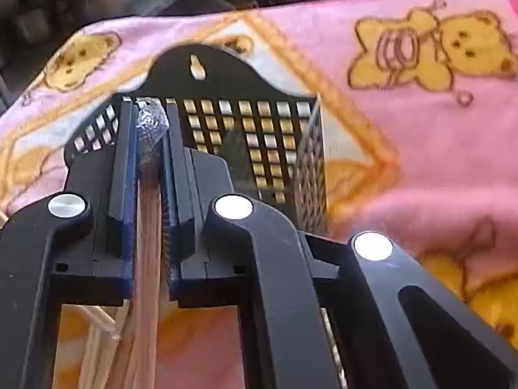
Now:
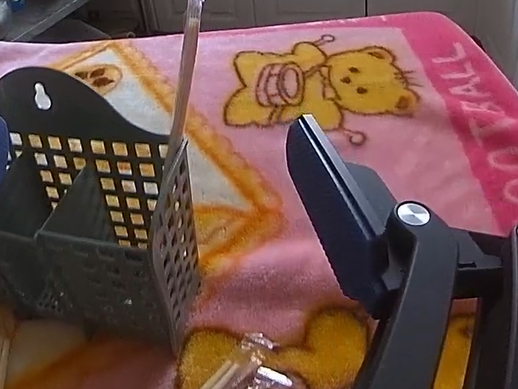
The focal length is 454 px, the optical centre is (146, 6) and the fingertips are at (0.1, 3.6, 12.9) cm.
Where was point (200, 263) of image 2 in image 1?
[327, 211]
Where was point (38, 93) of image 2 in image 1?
[194, 64]
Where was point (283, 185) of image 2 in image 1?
[400, 140]
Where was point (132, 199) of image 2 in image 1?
[272, 153]
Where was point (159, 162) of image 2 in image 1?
[298, 119]
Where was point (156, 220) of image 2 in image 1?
[296, 170]
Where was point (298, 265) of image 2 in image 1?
[411, 211]
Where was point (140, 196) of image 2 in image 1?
[280, 150]
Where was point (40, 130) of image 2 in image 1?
[195, 96]
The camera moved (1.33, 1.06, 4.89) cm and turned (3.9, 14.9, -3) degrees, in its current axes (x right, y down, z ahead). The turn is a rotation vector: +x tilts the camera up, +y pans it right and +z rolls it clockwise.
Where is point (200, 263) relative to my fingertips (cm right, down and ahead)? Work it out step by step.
Match in image 1: (327, 211)
Lens distortion: too large to triangulate
Estimated depth ~ 27.9 cm
Right of the camera ~ 3.7 cm
Down from the camera ~ 18.0 cm
From the fingertips = (right, down, depth) - fingertips = (3.7, 18.0, 27.9) - (0.1, 3.6, 12.9) = (3.6, 14.4, 15.0) cm
Between the fingers? no
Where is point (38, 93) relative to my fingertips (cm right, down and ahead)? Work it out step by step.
Match in image 1: (194, 64)
Lens distortion: too large to triangulate
Estimated depth ~ 26.3 cm
Right of the camera ~ -6.5 cm
Down from the camera ~ 5.2 cm
From the fingertips = (right, down, depth) - fingertips = (-6.5, 5.2, 26.3) - (0.1, 3.6, 12.9) = (-6.6, 1.6, 13.4) cm
Between the fingers? no
